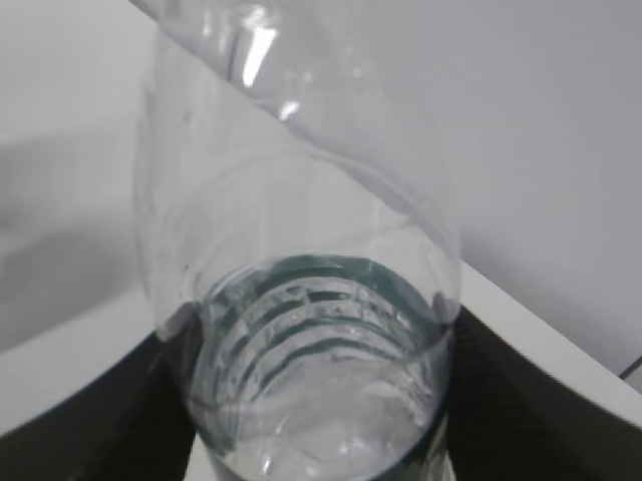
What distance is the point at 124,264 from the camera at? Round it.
29 centimeters.
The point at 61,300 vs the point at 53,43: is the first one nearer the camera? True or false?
True.
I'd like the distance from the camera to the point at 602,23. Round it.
25 centimeters.
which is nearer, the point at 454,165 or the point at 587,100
The point at 587,100.
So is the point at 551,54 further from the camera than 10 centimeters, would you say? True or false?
True.
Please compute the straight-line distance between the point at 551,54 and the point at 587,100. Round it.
3 centimeters.
